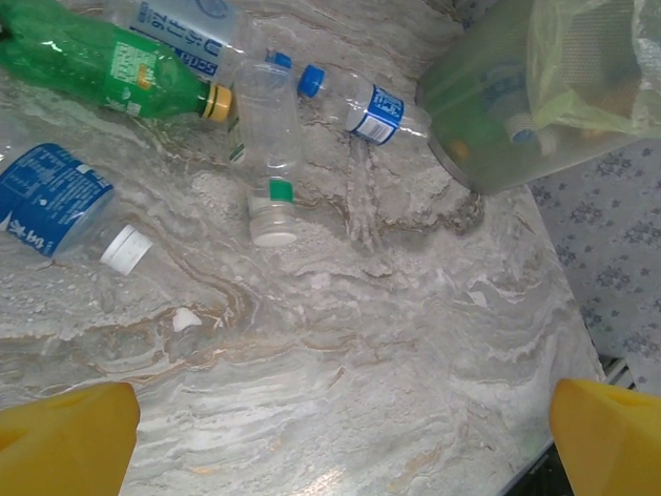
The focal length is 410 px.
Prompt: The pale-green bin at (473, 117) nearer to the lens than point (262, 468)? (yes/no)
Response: no

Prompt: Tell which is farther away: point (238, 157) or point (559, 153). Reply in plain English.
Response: My answer is point (559, 153).

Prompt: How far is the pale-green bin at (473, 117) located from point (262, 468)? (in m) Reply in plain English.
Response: Estimated: 0.438 metres.

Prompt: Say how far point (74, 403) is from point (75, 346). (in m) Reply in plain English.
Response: Close to 0.242 metres.

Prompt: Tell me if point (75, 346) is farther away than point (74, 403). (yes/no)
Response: yes

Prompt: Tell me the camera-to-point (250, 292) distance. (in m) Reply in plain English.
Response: I'd estimate 0.364 metres.

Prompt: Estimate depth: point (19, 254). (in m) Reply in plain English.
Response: Its depth is about 0.282 metres.

